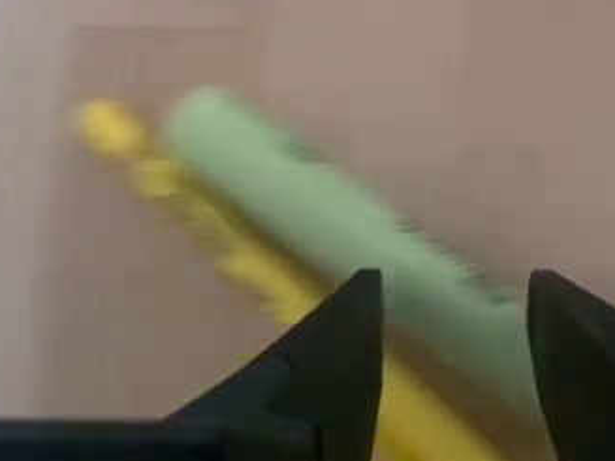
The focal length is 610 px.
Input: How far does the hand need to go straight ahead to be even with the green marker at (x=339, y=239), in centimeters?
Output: 1.3 cm.
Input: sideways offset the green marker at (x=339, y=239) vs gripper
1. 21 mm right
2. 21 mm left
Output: 2
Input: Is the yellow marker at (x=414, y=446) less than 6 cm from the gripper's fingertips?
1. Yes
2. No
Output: 1
